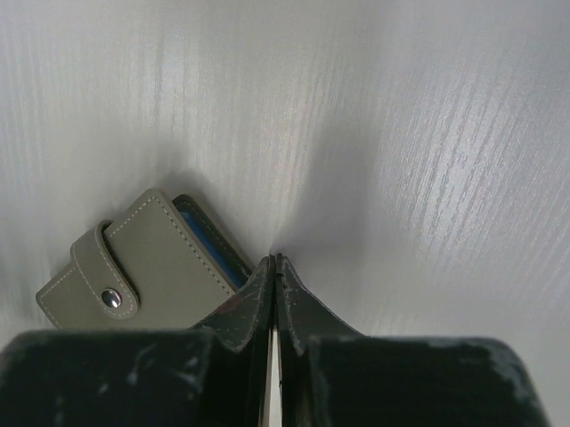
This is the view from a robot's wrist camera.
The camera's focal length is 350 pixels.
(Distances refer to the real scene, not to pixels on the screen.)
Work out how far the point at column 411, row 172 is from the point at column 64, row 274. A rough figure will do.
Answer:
16 cm.
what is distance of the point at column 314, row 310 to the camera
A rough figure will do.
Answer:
9 cm.
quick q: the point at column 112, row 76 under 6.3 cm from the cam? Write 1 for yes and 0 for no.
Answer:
0
